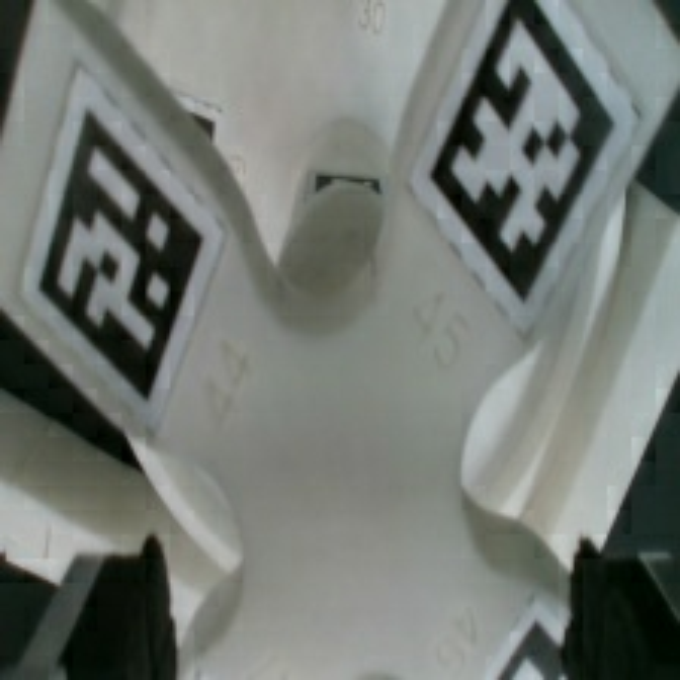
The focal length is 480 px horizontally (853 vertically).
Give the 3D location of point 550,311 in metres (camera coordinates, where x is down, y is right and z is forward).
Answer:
(-0.002, 0.034, 0.079)

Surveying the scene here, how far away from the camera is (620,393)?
0.180 m

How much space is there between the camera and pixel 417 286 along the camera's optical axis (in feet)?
0.258

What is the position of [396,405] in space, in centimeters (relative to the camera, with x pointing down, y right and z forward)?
(0.7, 0.9, 8.3)

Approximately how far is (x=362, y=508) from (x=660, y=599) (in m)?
0.046

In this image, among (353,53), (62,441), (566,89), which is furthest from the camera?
(62,441)

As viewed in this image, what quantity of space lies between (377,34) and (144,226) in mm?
120

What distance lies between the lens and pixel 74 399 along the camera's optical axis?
21.4cm

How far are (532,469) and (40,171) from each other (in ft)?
0.611

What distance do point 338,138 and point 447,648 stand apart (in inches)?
4.68

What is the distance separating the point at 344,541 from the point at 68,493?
0.163m

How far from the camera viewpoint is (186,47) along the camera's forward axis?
17.6 centimetres

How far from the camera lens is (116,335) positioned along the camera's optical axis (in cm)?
7.9

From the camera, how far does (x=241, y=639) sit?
0.093 m

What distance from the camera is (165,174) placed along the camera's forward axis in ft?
0.244

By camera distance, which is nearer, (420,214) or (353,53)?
(420,214)

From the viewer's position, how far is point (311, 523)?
0.287 feet

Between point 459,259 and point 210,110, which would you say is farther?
point 210,110

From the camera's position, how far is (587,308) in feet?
0.615

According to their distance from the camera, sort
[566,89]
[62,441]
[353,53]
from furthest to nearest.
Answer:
[62,441] > [353,53] > [566,89]

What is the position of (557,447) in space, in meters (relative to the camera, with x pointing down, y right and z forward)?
(0.026, 0.087, 0.198)

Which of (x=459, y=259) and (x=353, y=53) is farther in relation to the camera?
(x=353, y=53)
